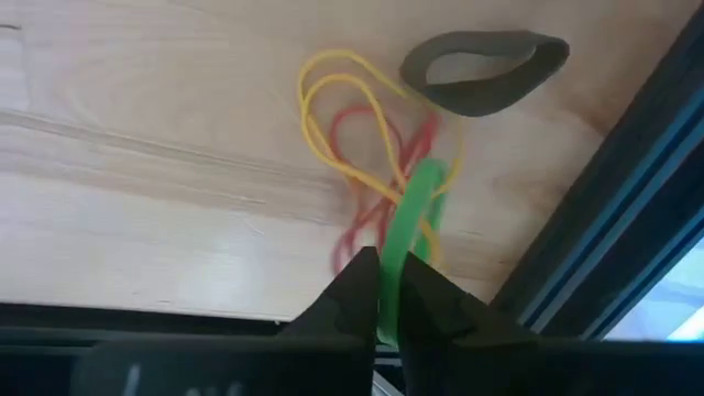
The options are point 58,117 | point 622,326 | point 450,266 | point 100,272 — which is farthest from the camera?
point 622,326

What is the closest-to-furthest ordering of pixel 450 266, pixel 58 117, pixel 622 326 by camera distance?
pixel 58 117 → pixel 450 266 → pixel 622 326

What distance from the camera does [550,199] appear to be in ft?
0.576

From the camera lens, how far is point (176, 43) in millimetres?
111

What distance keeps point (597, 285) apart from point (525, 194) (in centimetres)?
7.1

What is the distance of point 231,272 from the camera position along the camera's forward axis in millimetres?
167

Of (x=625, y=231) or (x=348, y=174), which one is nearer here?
(x=348, y=174)

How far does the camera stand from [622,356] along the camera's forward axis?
0.034 meters

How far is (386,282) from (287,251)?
8.7 centimetres

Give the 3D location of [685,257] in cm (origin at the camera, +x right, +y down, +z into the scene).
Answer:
(18.6, 3.4, 19.6)

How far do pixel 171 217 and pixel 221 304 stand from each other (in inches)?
2.22

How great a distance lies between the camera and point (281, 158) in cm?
13.9

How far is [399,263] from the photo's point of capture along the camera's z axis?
8.9 cm

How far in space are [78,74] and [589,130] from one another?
19.5cm

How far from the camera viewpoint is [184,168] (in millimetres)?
134

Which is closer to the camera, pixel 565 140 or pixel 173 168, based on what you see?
pixel 173 168

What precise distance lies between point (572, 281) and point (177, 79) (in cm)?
20.3

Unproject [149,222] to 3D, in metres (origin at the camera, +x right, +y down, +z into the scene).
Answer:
(-0.082, 0.010, 0.144)

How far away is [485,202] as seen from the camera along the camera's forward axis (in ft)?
0.556

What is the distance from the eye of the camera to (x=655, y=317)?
225mm

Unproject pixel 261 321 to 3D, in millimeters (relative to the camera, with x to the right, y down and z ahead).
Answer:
(-47, 66, 190)

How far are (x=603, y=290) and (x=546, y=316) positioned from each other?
3.3cm

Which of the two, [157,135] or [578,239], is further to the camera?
[578,239]
